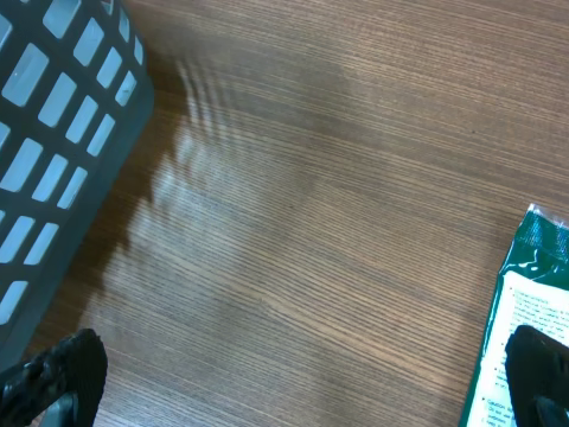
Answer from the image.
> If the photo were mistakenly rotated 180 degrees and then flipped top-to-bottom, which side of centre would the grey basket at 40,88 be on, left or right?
right
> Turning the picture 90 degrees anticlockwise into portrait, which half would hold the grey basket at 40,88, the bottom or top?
bottom
